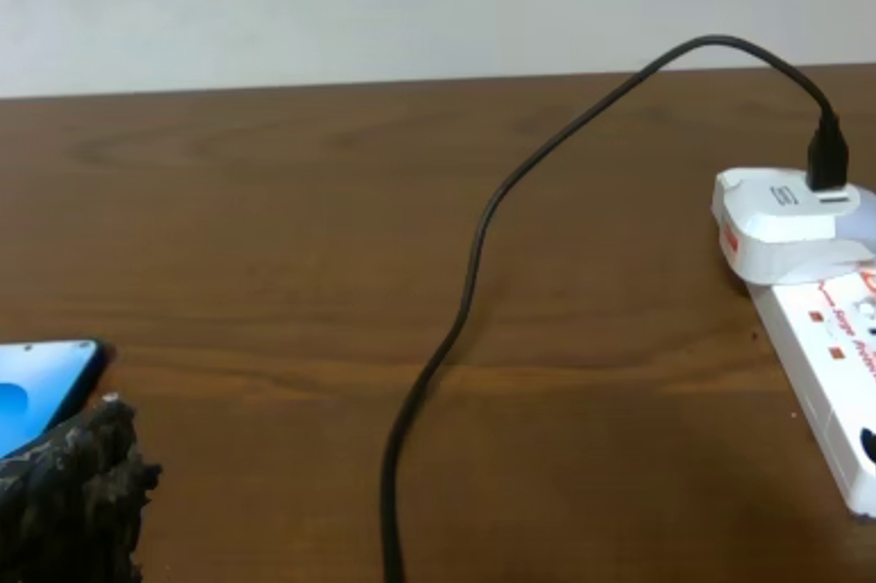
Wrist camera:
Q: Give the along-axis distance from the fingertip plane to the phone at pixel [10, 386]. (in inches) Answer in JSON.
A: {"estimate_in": 8}
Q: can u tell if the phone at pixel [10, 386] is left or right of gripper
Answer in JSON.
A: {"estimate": "left"}
